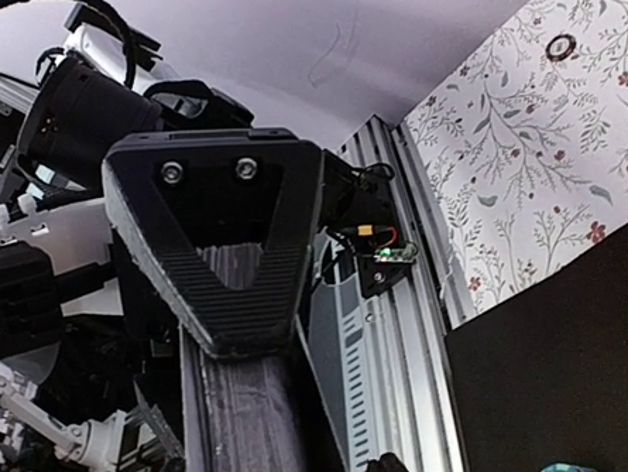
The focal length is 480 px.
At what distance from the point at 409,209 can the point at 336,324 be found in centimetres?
16.5

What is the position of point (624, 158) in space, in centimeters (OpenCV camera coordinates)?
(27.3, -6.5, 35.9)

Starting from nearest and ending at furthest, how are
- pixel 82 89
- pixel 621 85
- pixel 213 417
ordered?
pixel 213 417 < pixel 82 89 < pixel 621 85

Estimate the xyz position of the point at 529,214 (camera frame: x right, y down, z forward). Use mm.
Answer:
(204, -20, 424)

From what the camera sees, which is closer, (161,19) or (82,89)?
(82,89)

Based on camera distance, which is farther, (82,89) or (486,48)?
(486,48)

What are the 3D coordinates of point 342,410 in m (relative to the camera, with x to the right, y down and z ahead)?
(0.033, 0.189, 0.501)

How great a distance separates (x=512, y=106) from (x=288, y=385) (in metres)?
0.510

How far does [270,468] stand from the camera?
0.065m

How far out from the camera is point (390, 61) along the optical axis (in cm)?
68.2

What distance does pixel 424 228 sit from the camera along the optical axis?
0.539 metres

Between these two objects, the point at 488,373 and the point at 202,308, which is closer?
the point at 202,308

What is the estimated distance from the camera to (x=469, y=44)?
66.0 centimetres

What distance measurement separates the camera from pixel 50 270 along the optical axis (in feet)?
0.471

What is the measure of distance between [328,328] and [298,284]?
1.647 feet

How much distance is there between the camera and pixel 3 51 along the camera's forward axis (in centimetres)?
61.6

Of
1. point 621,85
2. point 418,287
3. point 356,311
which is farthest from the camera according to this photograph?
point 356,311

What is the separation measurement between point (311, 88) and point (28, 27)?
452mm

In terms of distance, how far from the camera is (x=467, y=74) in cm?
59.5

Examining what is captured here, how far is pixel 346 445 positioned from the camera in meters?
0.469

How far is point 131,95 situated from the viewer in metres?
0.217

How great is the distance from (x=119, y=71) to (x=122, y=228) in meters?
0.284

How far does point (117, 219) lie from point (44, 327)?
59 millimetres
